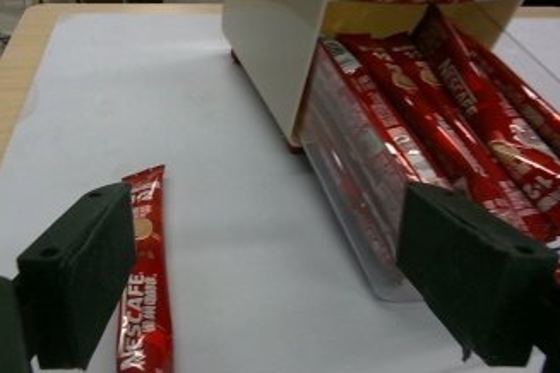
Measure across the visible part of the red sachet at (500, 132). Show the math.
True size ≈ 2.4 cm
Endpoints: (486, 145), (520, 115)
Apparent size = √((520 − 486)² + (145 − 115)²) = 45 px
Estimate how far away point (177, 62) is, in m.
0.319
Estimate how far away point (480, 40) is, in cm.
21.9
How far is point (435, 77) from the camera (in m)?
0.214
